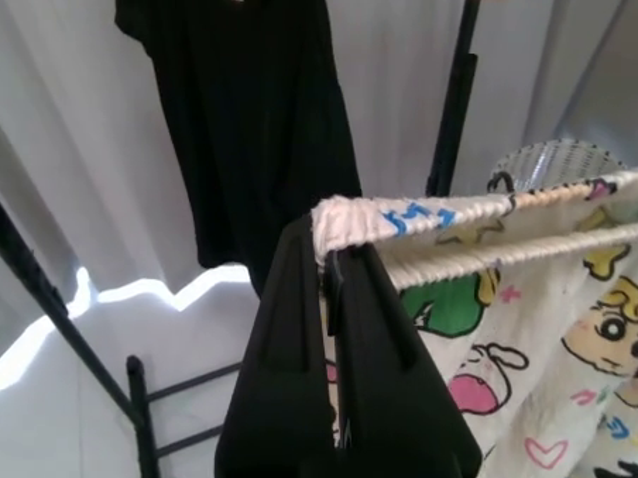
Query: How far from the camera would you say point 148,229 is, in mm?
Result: ~1203 millimetres
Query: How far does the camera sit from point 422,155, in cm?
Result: ~137.9 centimetres
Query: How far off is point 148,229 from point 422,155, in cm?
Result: ~80.4 centimetres
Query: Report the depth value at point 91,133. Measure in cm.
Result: ~98.5 centimetres
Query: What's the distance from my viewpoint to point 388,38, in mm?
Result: ~1087 millimetres
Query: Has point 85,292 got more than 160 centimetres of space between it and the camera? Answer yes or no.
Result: no
